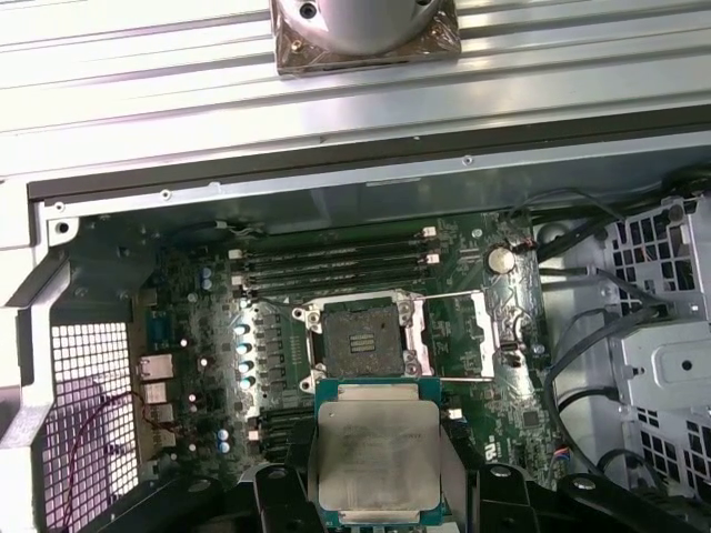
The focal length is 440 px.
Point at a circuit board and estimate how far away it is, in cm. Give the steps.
Pixel: (220, 315)
Edge pixels: (174, 376), (546, 345)
Apparent span = sqrt((546 - 174)**2 + (376 - 345)**2) = 373 px
Real span ~ 28.4 cm
Depth = focal length * real span / apparent span = 440 * 28.4 / 373 = 33.5 cm
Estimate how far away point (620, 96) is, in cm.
36.7
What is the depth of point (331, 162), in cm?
20.0
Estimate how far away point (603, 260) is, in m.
0.358
